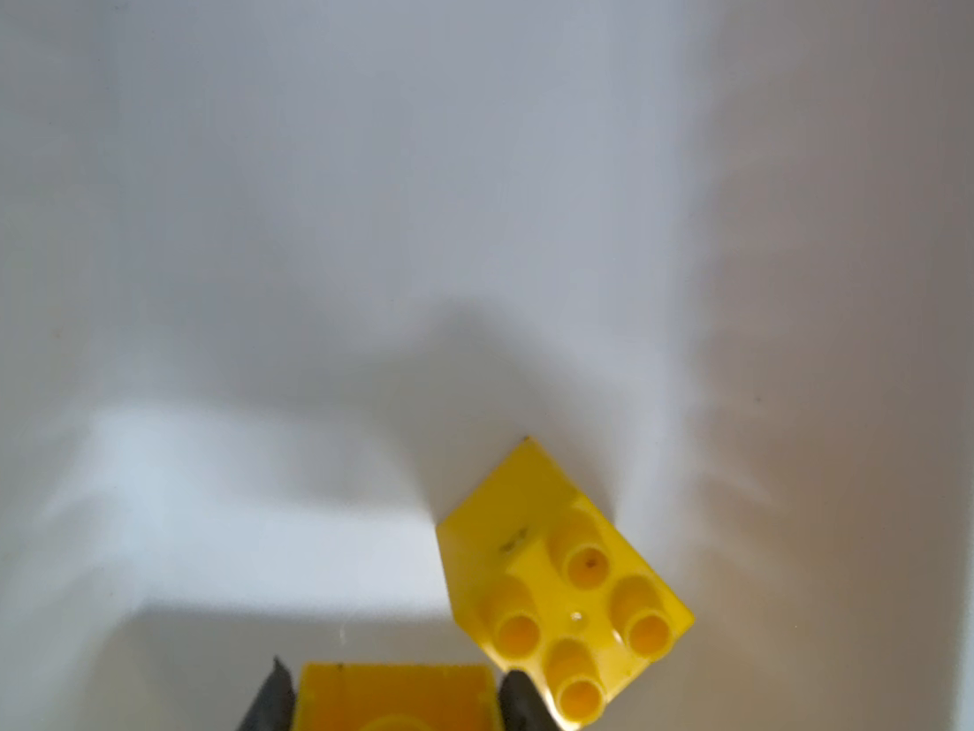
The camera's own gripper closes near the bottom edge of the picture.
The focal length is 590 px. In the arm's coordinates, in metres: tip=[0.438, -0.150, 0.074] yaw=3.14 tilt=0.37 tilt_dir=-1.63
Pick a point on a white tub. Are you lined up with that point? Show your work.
White tub: at (222, 210)
Spot straight below the gripper: (403, 695)
Offset right in the image ≈ -0.039 m
Offset up in the image ≈ 0.078 m
Image right, in the arm's axes = (cos(yaw), sin(yaw)) = (cos(3.14), sin(3.14)) = (-1.000, 0.002)
Image up, in the arm's axes = (-sin(yaw), cos(yaw)) = (-0.002, -1.000)
Move = offset right * image right + offset up * image up = -0.039 * (-1.000, 0.002) + 0.078 * (-0.002, -1.000) = (0.039, -0.078) m
Goal = tip + move = (0.438, -0.150) + (0.039, -0.078) = (0.477, -0.228) m
Distance to move = sqrt(0.039^2 + (-0.078)^2) = 0.087 m
Lined up (within 0.02 m)? 0.087 >= 0.02, so no
